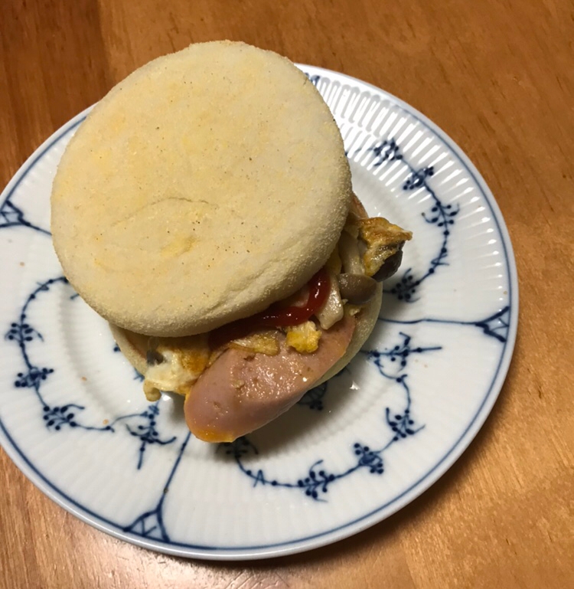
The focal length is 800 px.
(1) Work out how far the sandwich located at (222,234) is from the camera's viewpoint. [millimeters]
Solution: Estimated at 232 mm.
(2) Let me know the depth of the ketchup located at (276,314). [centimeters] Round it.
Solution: It's about 25 cm away.
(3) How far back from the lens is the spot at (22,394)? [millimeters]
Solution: Approximately 271 mm.
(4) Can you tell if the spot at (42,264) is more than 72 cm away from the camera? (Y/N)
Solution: N
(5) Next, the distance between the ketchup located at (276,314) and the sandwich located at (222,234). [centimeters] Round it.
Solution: About 3 cm, straight-line.
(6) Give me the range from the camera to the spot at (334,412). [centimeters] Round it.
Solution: About 28 cm from the camera.
